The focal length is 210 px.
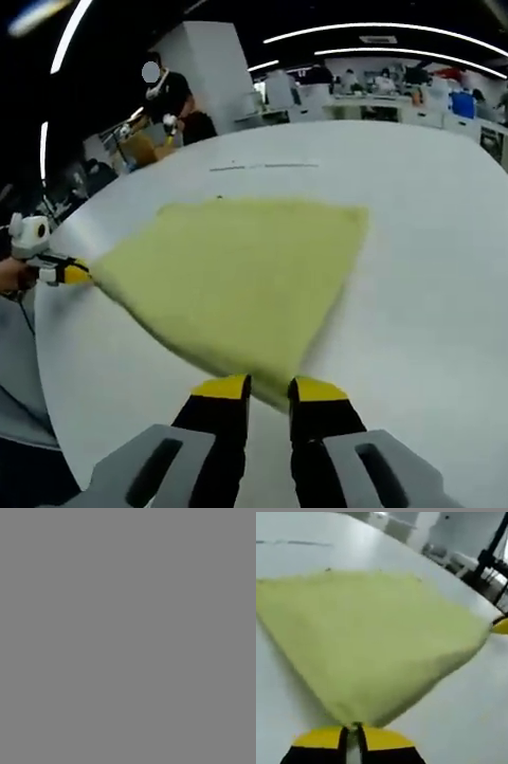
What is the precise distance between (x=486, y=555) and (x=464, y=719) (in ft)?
2.610

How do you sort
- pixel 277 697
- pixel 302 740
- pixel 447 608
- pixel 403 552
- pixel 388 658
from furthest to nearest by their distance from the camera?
pixel 403 552 → pixel 447 608 → pixel 388 658 → pixel 277 697 → pixel 302 740

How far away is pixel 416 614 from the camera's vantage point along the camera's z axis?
0.294 meters

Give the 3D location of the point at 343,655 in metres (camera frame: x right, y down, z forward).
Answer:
(-0.032, 0.015, 0.171)

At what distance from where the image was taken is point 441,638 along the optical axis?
26.6 cm

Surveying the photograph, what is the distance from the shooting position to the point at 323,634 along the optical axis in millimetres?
182

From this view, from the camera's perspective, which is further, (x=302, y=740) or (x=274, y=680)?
(x=274, y=680)

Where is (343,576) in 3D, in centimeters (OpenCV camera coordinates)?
(-5.6, -9.2, 30.1)

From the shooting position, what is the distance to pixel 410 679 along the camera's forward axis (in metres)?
0.184

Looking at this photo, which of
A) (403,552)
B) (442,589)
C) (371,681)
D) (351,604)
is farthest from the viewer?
(403,552)

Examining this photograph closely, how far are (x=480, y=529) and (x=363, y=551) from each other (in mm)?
4673

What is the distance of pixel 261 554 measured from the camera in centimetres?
28.0

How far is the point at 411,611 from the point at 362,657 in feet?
0.460

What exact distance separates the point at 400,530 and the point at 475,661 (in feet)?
13.718

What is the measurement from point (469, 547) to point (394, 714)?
194.18 inches

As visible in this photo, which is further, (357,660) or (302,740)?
(357,660)

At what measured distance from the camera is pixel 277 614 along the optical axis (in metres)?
0.181

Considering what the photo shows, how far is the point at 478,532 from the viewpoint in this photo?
3923 mm

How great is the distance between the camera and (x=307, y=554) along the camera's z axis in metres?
0.343

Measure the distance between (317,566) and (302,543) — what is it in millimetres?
126

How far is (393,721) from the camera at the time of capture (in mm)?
146

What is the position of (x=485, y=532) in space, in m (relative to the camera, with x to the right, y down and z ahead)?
(2.386, -2.298, 3.831)

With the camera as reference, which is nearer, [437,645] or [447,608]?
[437,645]
